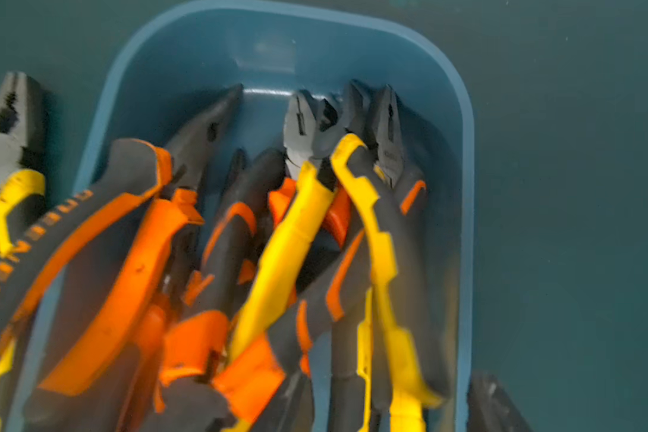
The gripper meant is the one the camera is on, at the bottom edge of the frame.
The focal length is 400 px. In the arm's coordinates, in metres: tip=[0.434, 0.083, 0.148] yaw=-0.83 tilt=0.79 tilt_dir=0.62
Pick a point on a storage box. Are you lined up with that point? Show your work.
Storage box: pixel (279, 30)
Going straight down, the gripper lands at: (355, 364)
Gap right in the picture ≈ -0.045 m
Gap up in the picture ≈ 0.152 m
Picture right, in the arm's axes = (cos(yaw), sin(yaw)) = (cos(-0.83), sin(-0.83)) = (0.675, -0.738)
Picture up, in the arm's axes = (-sin(yaw), cos(yaw)) = (0.738, 0.675)
Move = gap right · picture right + gap up · picture up = -0.045 · (0.675, -0.738) + 0.152 · (0.738, 0.675) = (0.082, 0.136) m
Target = tip + move = (0.434, 0.083) + (0.082, 0.136) = (0.516, 0.219) m
Length of the move = √(0.082² + 0.136²) = 0.159 m
Lined up (within 0.02 m)? 0.159 ≥ 0.02, so no
